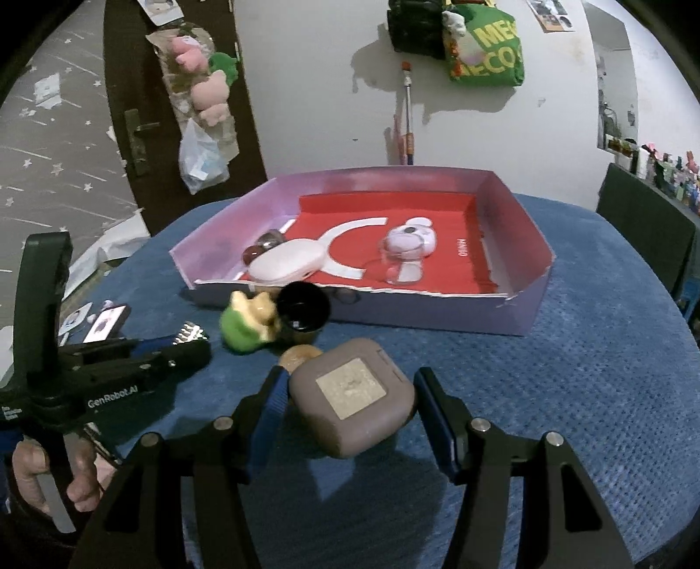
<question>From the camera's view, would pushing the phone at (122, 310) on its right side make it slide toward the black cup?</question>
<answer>no</answer>
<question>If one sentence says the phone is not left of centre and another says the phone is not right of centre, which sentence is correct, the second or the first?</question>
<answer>the second</answer>
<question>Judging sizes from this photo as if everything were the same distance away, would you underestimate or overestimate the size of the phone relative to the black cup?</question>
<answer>underestimate</answer>
